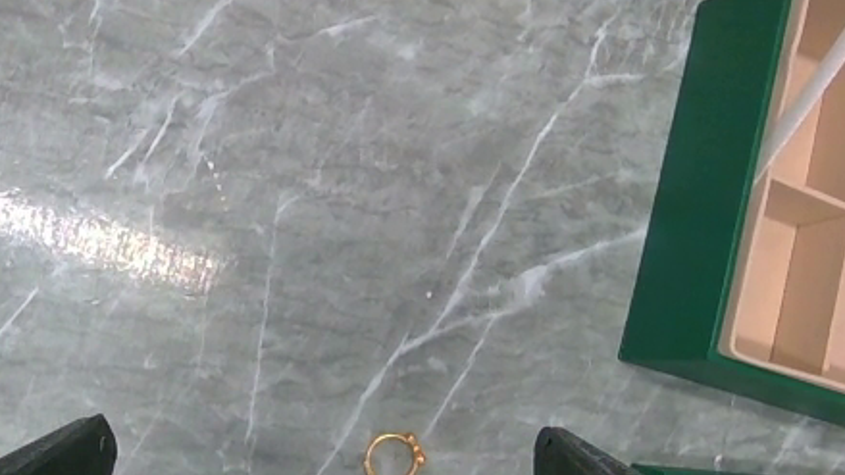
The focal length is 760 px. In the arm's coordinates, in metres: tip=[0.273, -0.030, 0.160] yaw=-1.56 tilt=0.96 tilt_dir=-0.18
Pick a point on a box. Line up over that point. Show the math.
Box: pixel (803, 287)
Where the gripper would land: (235, 413)
Error right in the image: about 0.253 m
Error up in the image: about 0.059 m
Image right, in the arm's axes = (cos(yaw), sin(yaw)) = (cos(-1.56), sin(-1.56)) = (0.011, -1.000)
Image up, in the arm's axes = (-sin(yaw), cos(yaw)) = (1.000, 0.011)
Move = error right * image right + error up * image up = 0.253 * (0.011, -1.000) + 0.059 * (1.000, 0.011) = (0.062, -0.252) m
Target = tip + move = (0.273, -0.030) + (0.062, -0.252) = (0.335, -0.282) m
Length of the move = sqrt(0.062^2 + (-0.252)^2) = 0.260 m
Lined up before the move (within 0.02 m)? 0.260 >= 0.02, so no
